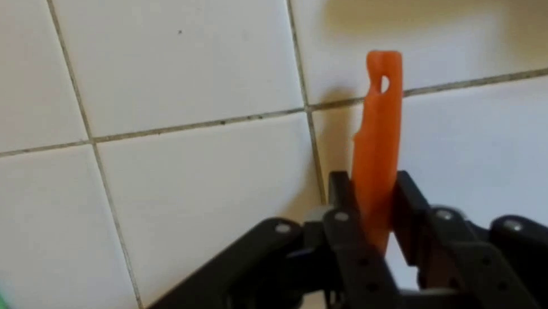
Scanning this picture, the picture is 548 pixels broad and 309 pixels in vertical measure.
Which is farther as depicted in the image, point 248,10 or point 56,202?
point 56,202

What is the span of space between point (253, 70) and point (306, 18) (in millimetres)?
32

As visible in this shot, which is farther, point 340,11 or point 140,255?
point 140,255

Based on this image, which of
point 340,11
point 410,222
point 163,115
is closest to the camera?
point 410,222

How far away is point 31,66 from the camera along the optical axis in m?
0.21

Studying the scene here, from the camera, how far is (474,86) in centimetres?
15.7

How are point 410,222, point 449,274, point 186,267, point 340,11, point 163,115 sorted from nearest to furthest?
point 449,274 → point 410,222 → point 340,11 → point 163,115 → point 186,267

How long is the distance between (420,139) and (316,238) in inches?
2.86

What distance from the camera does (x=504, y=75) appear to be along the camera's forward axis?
154 millimetres

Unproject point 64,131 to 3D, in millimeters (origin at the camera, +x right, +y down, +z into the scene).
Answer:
(-106, -12, 215)

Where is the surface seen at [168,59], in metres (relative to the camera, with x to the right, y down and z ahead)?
(-0.047, -0.043, 0.189)

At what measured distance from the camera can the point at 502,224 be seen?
0.386 ft

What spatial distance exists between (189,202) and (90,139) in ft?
0.19

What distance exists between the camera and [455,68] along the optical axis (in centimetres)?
15.8

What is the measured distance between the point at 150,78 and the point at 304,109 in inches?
2.91

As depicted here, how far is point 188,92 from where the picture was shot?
0.19 metres

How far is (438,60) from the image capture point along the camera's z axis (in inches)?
6.23

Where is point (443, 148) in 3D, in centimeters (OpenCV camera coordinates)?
(7.0, -0.3, 16.7)

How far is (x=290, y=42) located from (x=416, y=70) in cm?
5.3

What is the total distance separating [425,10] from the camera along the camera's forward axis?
0.509 feet

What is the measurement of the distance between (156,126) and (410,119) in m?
0.12

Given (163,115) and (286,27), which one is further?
(163,115)

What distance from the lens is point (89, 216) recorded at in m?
0.23
